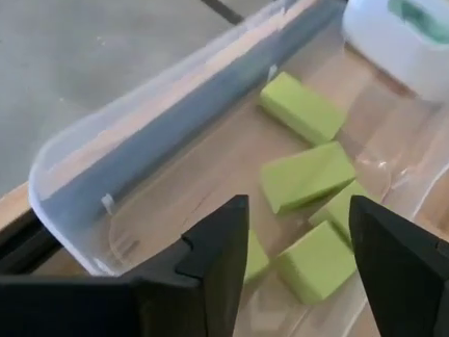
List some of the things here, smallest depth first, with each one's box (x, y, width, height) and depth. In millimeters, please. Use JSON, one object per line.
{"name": "green block", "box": [275, 222, 81, 82], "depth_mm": 172}
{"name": "green block", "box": [261, 141, 94, 73], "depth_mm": 206}
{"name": "green block", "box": [260, 73, 86, 73], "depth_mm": 237}

